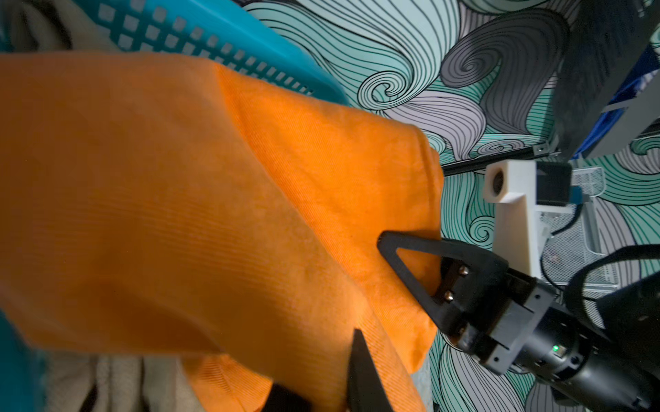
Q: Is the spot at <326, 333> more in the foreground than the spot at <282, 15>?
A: Yes
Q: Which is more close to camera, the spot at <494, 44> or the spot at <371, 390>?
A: spot at <371, 390>
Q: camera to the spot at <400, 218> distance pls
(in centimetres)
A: 19.7
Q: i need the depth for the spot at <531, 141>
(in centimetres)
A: 65.9
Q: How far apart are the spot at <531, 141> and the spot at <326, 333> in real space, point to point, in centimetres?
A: 85.8
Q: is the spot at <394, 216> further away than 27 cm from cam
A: No
